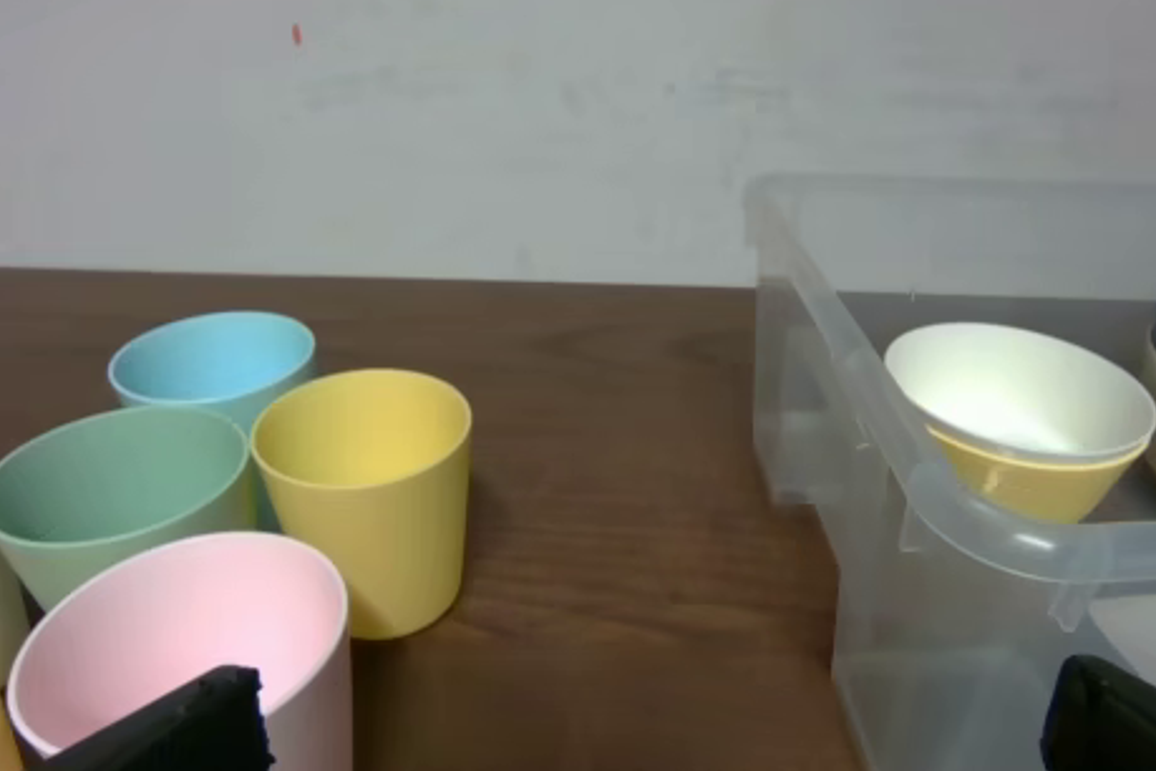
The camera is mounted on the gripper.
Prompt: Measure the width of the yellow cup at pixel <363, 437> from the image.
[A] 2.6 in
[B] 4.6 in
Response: A

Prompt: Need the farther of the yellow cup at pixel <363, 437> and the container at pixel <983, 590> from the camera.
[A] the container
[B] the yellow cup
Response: B

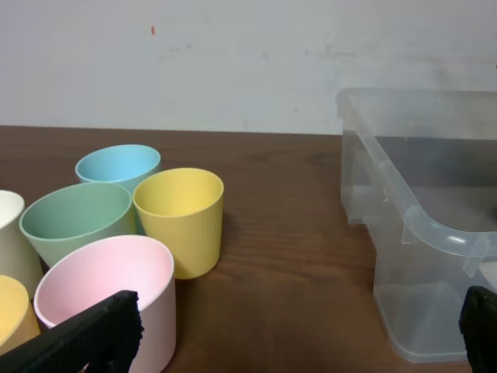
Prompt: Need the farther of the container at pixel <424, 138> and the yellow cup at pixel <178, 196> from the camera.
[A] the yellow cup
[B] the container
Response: B

